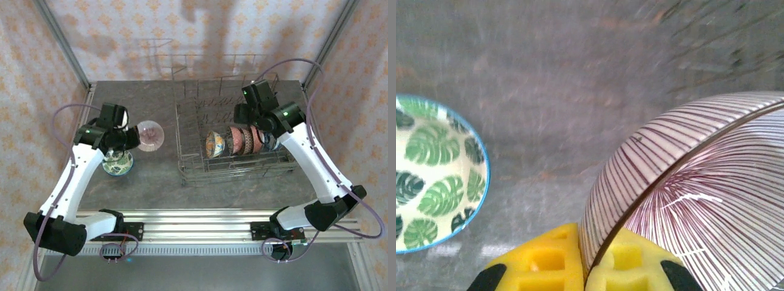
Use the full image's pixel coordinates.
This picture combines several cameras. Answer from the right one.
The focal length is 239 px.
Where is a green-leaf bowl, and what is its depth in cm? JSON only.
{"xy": [432, 182], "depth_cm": 23.2}
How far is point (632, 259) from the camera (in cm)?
7.1
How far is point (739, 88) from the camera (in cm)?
37.6
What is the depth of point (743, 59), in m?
0.377
